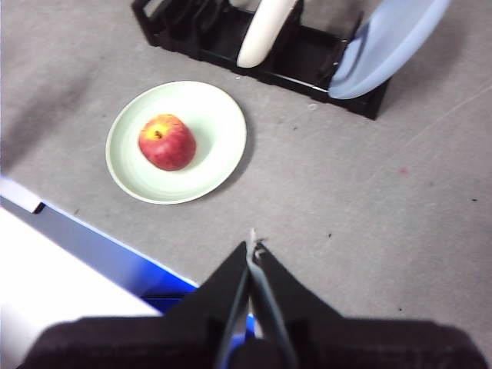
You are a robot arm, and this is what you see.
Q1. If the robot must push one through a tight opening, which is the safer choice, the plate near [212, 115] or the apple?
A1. the apple

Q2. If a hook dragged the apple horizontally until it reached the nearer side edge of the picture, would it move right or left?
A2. left

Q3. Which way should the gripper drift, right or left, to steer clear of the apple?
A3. right

